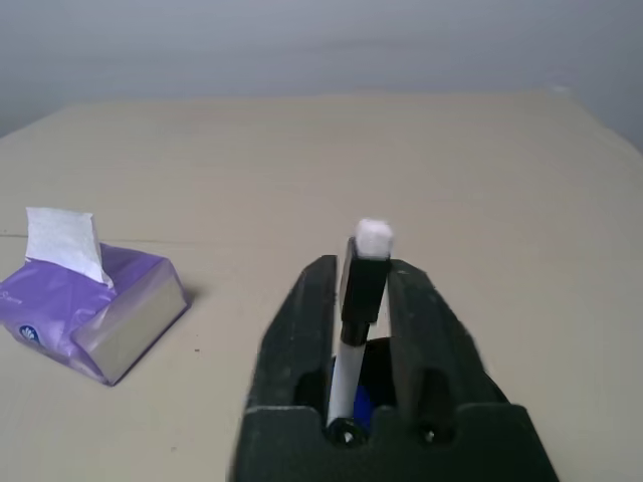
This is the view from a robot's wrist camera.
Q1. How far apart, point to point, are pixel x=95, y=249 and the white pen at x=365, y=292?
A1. About 25.8 centimetres apart.

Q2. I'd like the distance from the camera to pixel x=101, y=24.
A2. I'd say 135.0 centimetres.

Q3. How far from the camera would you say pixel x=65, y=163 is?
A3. Estimated at 71.7 centimetres.

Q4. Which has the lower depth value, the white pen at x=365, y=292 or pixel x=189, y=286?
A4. The nearer one is the white pen at x=365, y=292.

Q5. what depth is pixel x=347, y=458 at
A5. Its depth is about 5.8 centimetres.

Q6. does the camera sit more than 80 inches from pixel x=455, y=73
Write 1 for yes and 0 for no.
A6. 0

